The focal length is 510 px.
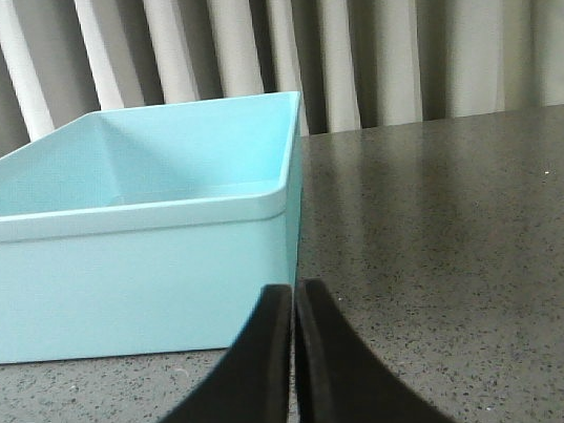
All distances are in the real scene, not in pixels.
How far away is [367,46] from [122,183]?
0.397 meters

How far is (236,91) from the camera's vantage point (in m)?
0.748

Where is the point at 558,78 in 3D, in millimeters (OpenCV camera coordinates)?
(406, -196, 738)

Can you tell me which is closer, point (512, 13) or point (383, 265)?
point (383, 265)

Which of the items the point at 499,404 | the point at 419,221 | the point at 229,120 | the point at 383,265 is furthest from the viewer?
the point at 229,120

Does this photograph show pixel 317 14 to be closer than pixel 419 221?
No

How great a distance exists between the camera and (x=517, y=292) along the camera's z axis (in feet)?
1.100

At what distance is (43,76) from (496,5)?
637 mm

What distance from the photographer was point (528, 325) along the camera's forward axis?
0.305 m

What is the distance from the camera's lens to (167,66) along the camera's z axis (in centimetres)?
73.7

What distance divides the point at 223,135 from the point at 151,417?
13.96 inches

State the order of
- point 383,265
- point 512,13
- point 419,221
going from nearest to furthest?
point 383,265
point 419,221
point 512,13

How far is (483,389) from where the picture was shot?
0.264 m

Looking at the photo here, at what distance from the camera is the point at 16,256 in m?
0.294

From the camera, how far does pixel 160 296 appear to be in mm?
303

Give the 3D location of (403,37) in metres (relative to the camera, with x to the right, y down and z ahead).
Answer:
(0.172, -0.247, 0.714)

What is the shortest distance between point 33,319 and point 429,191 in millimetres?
362

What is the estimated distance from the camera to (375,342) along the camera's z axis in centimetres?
31.0

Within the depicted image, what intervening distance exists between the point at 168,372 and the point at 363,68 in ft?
1.878

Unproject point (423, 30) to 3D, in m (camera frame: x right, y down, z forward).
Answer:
(0.204, -0.260, 0.725)

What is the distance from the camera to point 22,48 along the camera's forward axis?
0.712 metres

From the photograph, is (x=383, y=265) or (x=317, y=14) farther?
(x=317, y=14)

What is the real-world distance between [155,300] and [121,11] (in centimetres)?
54.9
